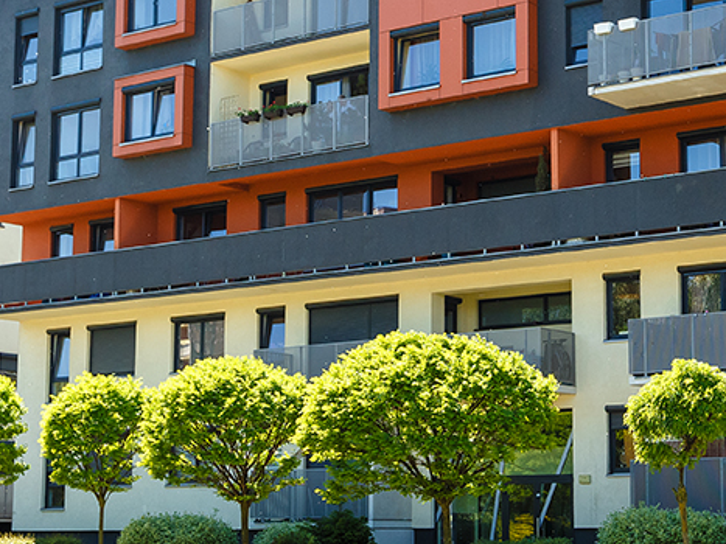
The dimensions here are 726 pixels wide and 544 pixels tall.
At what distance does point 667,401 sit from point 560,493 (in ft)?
37.9

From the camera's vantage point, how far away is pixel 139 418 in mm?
28986

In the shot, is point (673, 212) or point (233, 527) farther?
point (233, 527)

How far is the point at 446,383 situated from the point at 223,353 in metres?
17.7

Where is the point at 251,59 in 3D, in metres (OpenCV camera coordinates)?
(-2.96, -5.68, 40.20)

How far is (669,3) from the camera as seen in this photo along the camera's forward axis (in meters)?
32.6

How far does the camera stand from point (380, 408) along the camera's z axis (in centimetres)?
2302

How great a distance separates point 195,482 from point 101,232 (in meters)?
18.8

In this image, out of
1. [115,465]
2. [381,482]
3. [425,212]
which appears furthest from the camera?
[425,212]

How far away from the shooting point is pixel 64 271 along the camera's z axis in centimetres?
4181

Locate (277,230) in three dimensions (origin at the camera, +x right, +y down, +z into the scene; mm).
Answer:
(-2120, -1028, 37505)

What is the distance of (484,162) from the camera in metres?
36.4

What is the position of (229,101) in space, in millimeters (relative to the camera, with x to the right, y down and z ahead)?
(-3591, -4619, 40797)

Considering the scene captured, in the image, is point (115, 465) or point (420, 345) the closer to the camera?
point (420, 345)

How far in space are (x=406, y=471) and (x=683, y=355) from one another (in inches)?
337

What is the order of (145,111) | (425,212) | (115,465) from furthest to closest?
(145,111), (425,212), (115,465)

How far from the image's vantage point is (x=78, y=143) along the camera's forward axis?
4398 centimetres

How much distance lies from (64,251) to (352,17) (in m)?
12.9

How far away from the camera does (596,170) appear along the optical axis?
34127 millimetres

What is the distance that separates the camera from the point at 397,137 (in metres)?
36.6

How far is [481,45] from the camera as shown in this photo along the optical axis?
3541cm

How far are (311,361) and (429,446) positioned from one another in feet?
45.9

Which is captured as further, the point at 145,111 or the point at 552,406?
the point at 145,111
